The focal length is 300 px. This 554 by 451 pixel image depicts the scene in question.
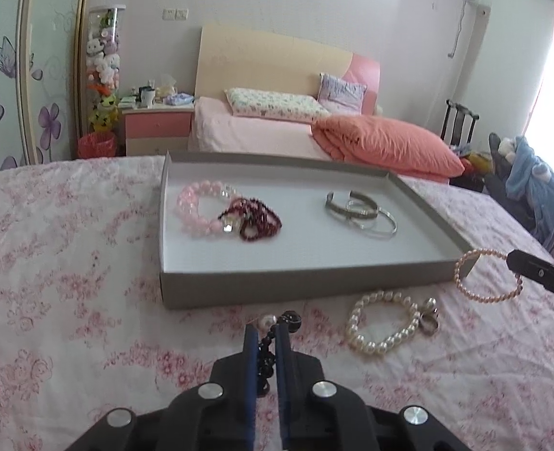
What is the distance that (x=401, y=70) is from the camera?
2330mm

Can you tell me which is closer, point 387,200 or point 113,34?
point 387,200

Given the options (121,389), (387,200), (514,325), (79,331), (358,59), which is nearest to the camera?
(121,389)

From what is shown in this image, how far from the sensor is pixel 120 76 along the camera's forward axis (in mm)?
1720

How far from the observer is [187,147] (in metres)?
1.88

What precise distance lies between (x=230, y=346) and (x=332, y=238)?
0.542ft

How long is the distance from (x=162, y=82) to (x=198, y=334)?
2.14 m

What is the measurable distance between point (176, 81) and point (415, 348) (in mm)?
2216

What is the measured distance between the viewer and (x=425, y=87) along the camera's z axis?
8.196 feet

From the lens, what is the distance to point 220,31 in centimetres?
173.7

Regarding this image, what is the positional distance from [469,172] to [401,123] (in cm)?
113.7

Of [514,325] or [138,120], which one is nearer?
[514,325]

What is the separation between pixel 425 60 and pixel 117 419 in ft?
10.46

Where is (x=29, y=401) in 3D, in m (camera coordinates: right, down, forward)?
(-0.147, 0.098, 0.104)

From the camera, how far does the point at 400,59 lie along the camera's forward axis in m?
2.26

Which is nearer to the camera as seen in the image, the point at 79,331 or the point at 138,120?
the point at 79,331

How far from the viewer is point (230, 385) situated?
7.7 centimetres

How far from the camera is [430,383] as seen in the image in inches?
6.97

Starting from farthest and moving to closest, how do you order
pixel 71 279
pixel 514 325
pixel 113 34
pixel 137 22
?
pixel 137 22
pixel 113 34
pixel 514 325
pixel 71 279

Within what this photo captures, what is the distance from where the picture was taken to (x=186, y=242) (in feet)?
0.82

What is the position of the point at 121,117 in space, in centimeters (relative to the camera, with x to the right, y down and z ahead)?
(-101.2, -74.4, 168.7)

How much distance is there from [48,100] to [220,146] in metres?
1.08

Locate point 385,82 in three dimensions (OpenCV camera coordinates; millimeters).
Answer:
(993, -1337, 2373)
